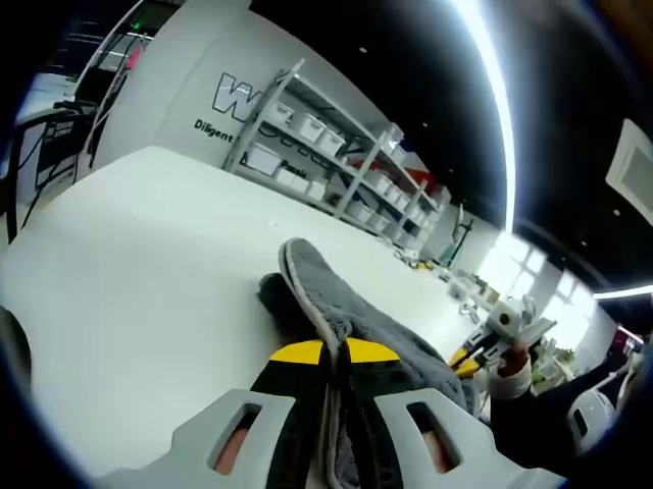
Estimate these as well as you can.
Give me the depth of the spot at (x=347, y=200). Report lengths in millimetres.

~2958mm.

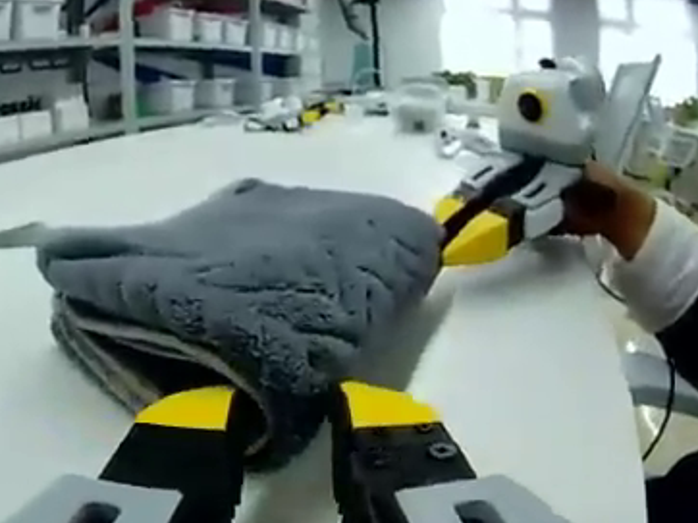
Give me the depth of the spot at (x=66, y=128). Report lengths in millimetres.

~1999mm.

